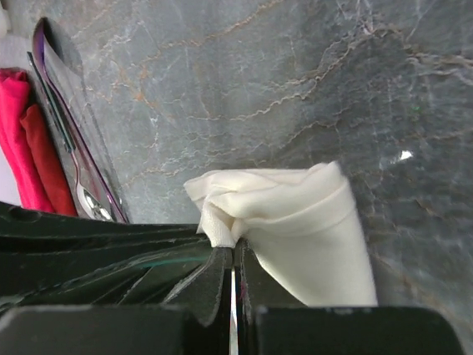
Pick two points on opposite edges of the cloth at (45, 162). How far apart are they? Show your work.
Actual span ≈ 2.7 cm
Opposite edges: (36, 166), (58, 159)
Span in the image = √((58 − 36)² + (166 − 159)²) = 23 px
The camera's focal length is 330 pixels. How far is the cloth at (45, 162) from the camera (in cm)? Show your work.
Depth = focal length × actual span / span in the image = 330 × 2.7 / 23 = 38.7 cm
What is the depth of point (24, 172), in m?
0.409
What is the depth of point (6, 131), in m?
0.402
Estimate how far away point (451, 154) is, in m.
0.091
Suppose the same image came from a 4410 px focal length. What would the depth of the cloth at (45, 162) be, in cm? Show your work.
Depth = focal length × actual span / span in the image = 4410 × 2.7 / 23 = 517.7 cm
